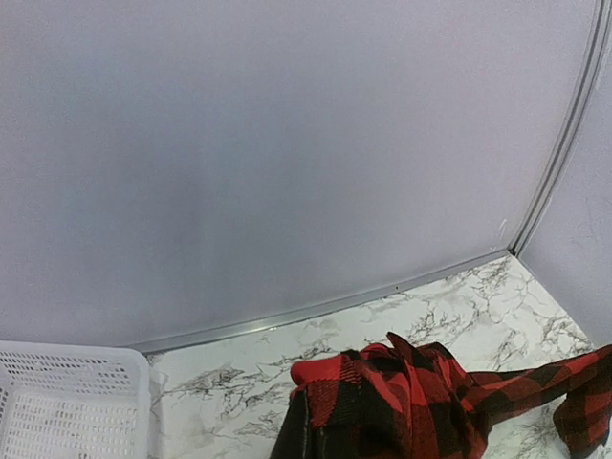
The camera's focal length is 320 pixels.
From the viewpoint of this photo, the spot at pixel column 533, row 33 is 362 millimetres away.
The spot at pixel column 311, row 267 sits 507 millimetres from the camera.
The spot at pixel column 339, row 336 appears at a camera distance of 520 millimetres.
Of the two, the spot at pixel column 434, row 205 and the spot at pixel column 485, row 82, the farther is the spot at pixel column 434, row 205.
